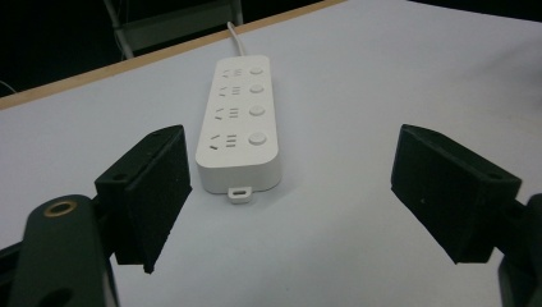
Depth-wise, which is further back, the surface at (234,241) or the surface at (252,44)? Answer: the surface at (252,44)
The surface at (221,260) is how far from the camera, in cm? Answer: around 19.2 centimeters
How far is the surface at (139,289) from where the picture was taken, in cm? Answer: around 18.0 centimeters
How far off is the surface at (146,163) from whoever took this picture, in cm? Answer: around 7.9 centimeters
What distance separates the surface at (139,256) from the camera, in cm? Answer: around 7.5 centimeters
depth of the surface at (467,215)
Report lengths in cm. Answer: around 7.4 centimeters
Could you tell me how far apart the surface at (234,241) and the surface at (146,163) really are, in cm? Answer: around 13.8 centimeters
